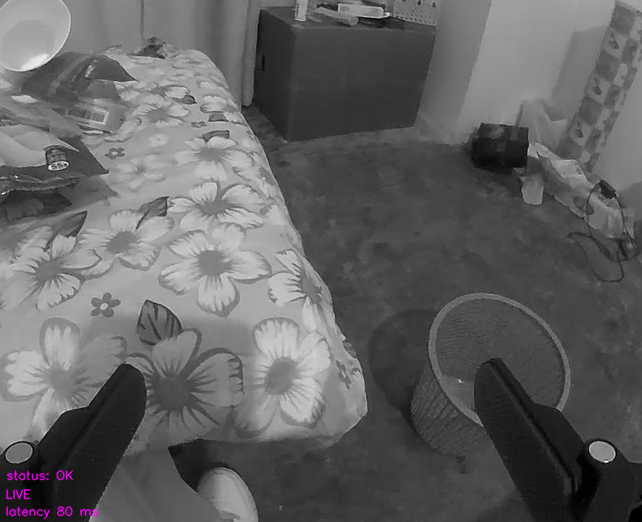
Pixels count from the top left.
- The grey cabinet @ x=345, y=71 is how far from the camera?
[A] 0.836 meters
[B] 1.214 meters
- B
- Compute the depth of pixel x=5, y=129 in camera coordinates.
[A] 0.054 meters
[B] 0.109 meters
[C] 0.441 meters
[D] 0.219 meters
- D
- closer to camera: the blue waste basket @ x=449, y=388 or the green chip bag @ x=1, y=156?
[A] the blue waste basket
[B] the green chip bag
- B
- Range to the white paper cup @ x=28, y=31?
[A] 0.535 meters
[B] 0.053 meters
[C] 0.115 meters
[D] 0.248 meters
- D
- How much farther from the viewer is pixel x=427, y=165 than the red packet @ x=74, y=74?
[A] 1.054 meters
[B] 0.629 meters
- A
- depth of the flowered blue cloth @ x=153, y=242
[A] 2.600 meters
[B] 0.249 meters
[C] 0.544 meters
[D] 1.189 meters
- B
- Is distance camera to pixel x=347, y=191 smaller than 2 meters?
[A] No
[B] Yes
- B
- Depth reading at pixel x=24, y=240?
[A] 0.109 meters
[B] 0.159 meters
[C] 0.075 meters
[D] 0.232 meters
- D
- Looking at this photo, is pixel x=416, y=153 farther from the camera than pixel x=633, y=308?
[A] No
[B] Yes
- B
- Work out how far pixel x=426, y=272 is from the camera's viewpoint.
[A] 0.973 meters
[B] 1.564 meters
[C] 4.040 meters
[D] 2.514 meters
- A
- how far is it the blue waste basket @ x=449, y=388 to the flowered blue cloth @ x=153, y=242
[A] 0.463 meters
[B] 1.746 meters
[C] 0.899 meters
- A
